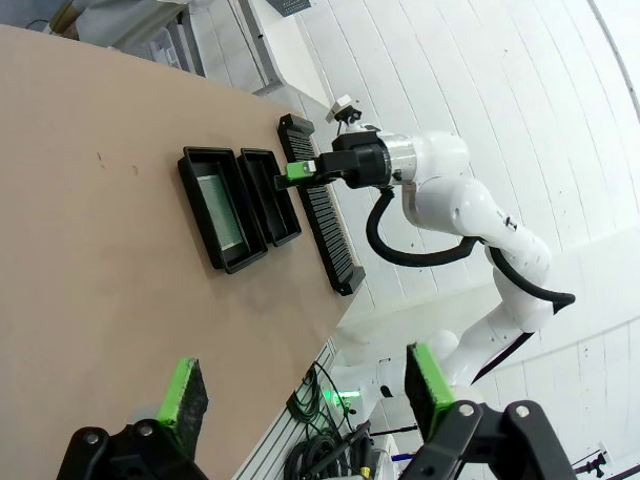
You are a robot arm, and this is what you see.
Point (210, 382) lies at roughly 0.44 m from the camera.
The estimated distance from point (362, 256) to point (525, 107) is 1.25 m.
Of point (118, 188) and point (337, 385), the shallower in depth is point (118, 188).
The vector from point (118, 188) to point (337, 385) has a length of 0.86 m.
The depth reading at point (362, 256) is 2.16 m.
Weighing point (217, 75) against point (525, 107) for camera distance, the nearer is point (525, 107).
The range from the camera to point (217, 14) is 2.16 m.
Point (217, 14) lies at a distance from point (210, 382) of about 2.47 m.
